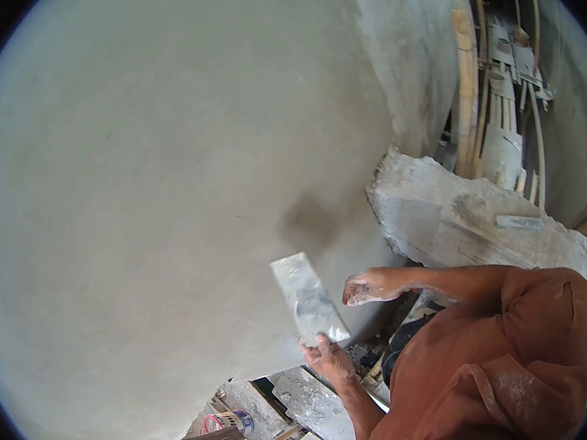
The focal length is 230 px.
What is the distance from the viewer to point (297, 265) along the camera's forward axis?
370 mm

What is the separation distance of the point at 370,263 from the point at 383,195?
0.418 metres

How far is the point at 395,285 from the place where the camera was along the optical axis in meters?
0.371

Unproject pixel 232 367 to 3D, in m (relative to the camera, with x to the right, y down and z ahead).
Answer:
(-0.173, 0.408, 0.515)

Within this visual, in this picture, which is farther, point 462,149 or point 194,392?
point 462,149

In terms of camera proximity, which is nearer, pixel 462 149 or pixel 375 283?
pixel 375 283

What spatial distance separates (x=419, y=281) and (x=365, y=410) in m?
0.288

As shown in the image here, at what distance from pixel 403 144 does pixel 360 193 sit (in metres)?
0.322

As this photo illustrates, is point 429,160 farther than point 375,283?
Yes

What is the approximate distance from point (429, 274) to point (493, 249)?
0.352m

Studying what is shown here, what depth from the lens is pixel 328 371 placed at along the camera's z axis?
36.2 centimetres

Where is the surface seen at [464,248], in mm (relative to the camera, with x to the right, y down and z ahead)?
(544, 87, 563)

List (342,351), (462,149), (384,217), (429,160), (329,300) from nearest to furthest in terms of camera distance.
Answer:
(329,300) < (342,351) < (429,160) < (384,217) < (462,149)

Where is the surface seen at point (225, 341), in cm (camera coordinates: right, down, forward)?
(-15.9, 27.9, 45.3)

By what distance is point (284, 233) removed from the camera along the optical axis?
1.527 ft

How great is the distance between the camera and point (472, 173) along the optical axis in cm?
106.8

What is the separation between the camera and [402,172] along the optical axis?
639mm

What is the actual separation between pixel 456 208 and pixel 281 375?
1643 millimetres

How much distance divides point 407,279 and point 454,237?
357 millimetres

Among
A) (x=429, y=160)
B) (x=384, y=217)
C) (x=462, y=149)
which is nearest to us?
(x=429, y=160)

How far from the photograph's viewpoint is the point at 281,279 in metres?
0.382

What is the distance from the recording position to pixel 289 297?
387 mm

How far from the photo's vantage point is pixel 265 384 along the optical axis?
145.6 cm
